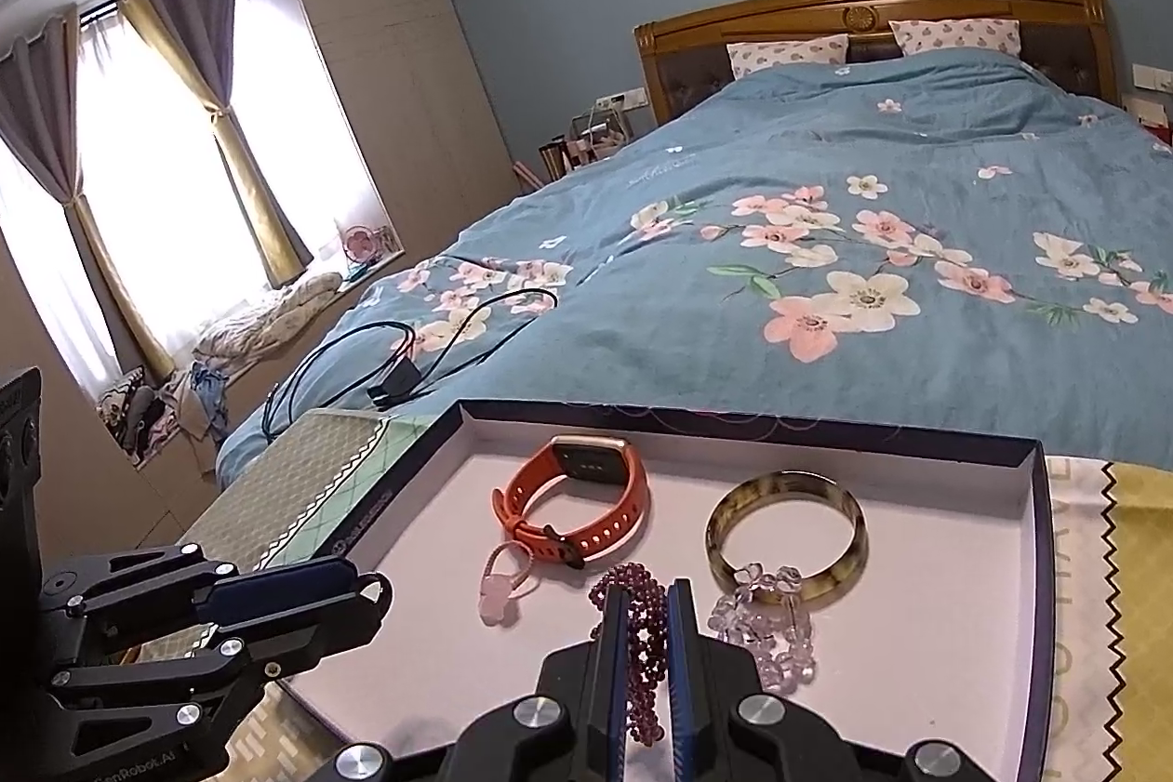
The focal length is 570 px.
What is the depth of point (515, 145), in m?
2.54
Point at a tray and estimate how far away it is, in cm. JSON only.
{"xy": [936, 642], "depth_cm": 16.5}
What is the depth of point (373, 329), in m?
0.86
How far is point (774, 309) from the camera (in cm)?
46.0
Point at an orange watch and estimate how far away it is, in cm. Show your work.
Location: (584, 458)
Edges: (524, 545), (634, 448)
Size in the image = √((634 − 524)² + (545 − 448)²) = 147 px
Actual size ≈ 6.2 cm
Depth = focal length × actual size ÷ size in the image = 570 × 6.2 ÷ 147 = 24.0 cm
